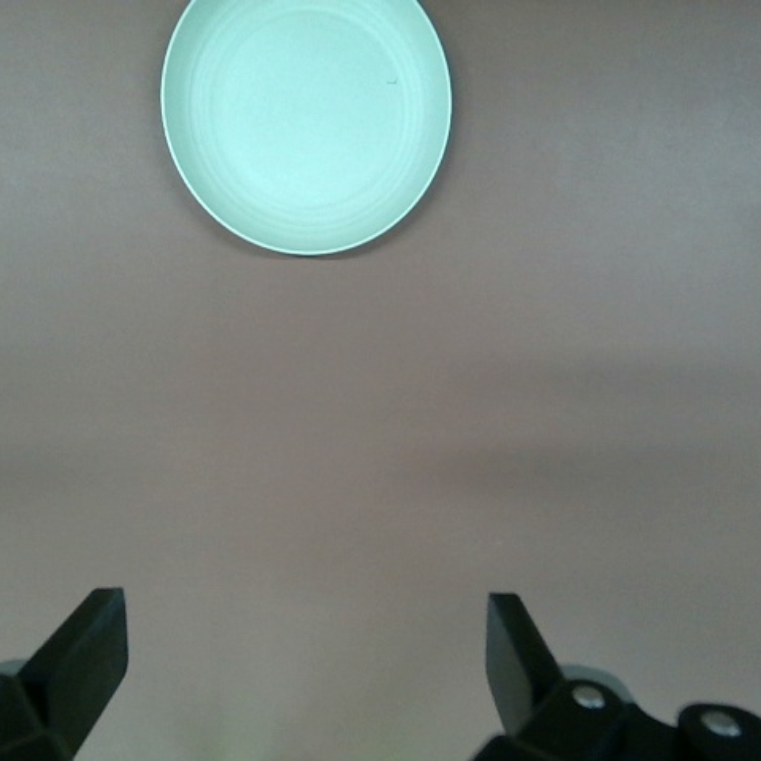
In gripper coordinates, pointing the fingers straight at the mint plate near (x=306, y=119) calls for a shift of 23 millimeters to the left and 234 millimeters up.
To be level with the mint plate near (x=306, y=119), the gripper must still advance 364 millimeters.
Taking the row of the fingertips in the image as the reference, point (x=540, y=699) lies below it.
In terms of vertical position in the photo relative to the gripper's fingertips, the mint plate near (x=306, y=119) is further up.
